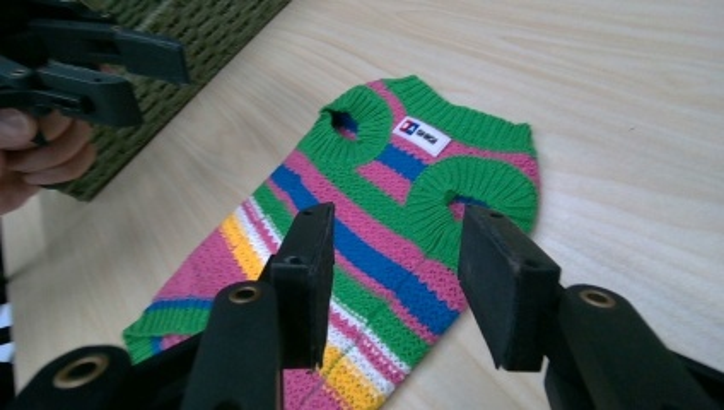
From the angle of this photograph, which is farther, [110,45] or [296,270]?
[110,45]

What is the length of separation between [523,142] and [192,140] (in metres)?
0.286

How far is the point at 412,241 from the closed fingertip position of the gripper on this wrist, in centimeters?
8.3

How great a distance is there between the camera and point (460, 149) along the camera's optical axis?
20.8 cm

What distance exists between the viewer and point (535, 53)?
22.6cm

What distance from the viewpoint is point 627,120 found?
0.604ft

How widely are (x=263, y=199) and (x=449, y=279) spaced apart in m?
0.141

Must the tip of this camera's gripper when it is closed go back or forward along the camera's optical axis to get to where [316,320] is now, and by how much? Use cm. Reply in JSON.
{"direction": "back", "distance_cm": 3.8}

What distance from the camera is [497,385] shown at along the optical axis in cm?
15.6

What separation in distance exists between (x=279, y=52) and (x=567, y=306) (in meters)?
0.347

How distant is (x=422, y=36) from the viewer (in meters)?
0.276

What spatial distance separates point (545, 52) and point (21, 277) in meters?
0.490

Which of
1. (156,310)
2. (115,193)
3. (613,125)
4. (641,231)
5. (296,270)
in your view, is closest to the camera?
(296,270)

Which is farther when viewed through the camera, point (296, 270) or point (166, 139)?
point (166, 139)

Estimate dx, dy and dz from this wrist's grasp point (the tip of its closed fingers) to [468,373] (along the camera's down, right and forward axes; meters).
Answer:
(0.067, 0.038, 0.050)

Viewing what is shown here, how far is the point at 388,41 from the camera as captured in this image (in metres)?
0.291

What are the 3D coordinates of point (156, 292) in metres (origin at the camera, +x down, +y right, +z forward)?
(0.064, -0.150, 0.269)

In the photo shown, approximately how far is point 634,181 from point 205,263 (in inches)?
9.77

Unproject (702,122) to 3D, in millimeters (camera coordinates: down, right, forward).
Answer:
(-38, 157, 170)

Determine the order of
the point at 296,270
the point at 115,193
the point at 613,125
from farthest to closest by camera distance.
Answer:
the point at 115,193 → the point at 613,125 → the point at 296,270

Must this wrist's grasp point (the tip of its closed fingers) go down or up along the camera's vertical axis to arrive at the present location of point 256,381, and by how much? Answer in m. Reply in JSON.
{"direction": "down", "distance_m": 0.017}

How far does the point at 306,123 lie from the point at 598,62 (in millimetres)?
193

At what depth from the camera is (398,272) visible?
18.7 centimetres

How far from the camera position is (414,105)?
23.7cm

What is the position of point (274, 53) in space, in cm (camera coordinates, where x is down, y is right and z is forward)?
(-14.4, -8.3, 35.3)

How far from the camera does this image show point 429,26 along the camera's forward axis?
0.914ft

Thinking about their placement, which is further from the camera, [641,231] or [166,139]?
[166,139]
